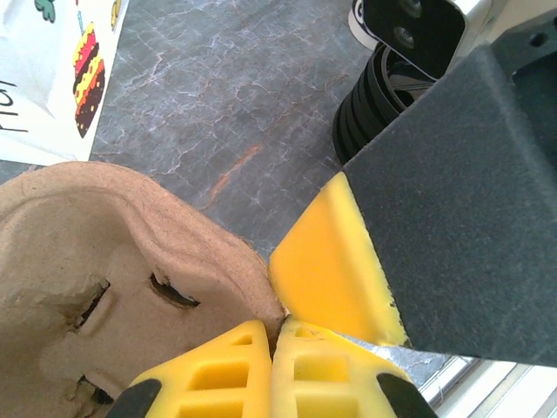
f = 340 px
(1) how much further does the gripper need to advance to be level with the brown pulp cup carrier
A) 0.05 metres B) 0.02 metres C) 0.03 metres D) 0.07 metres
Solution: C) 0.03 metres
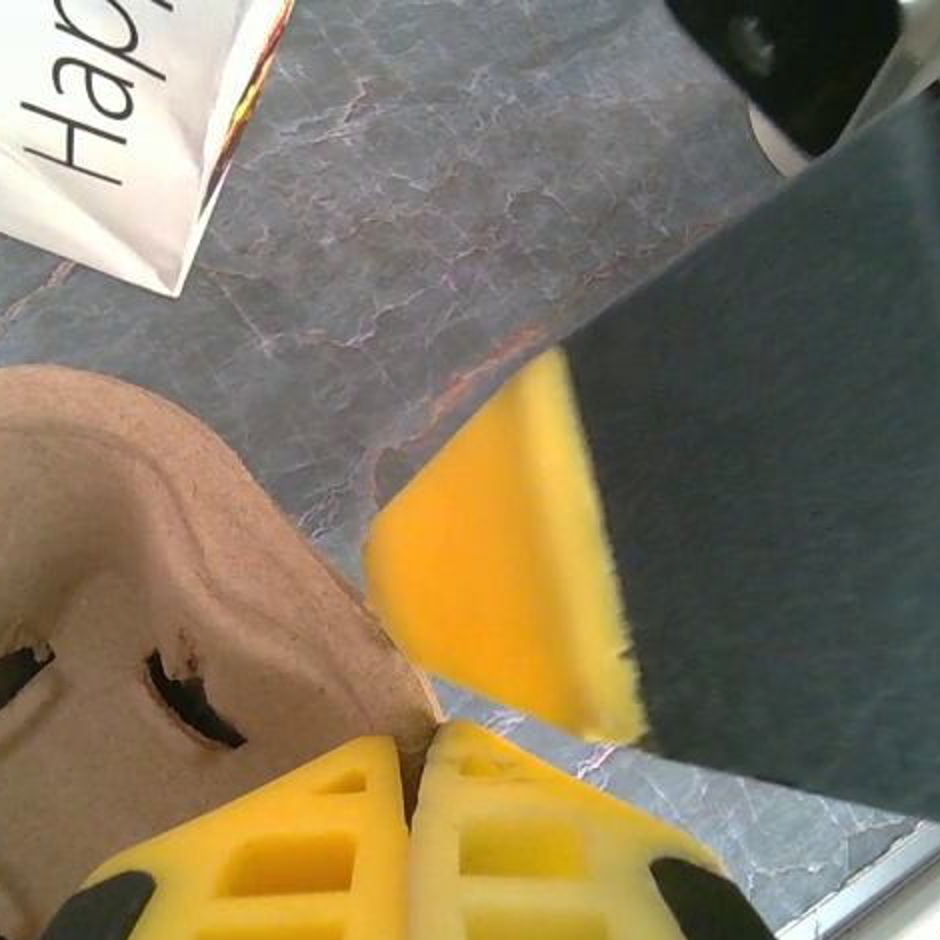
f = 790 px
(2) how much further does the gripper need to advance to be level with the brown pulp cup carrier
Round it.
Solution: 0.04 metres
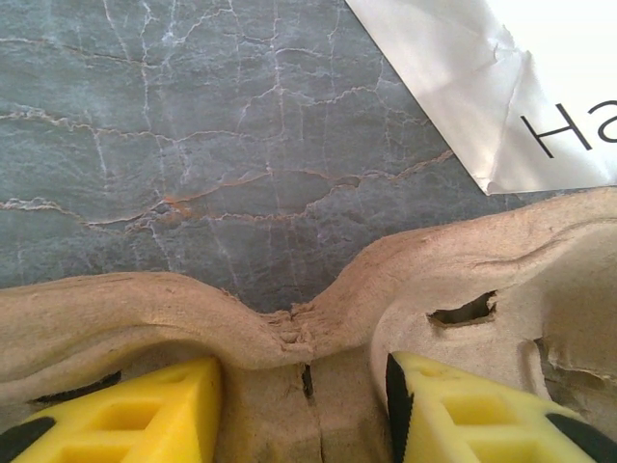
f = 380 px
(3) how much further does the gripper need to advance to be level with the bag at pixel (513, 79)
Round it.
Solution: 0.06 metres
